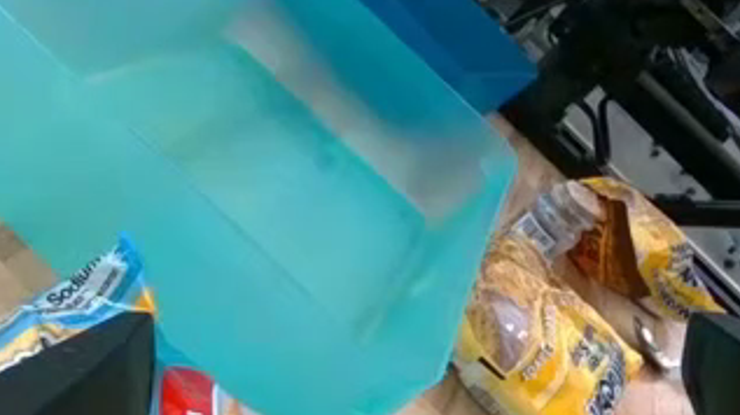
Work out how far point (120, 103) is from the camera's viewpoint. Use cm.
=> Close to 33.5 cm.
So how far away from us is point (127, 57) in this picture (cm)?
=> Approximately 34.3 cm.
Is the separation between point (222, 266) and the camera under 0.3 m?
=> yes
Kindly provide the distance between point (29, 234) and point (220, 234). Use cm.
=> That's roughly 7.8 cm.
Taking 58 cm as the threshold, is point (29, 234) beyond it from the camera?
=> no
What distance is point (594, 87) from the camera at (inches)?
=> Point (594, 87) sits about 27.5 in away.
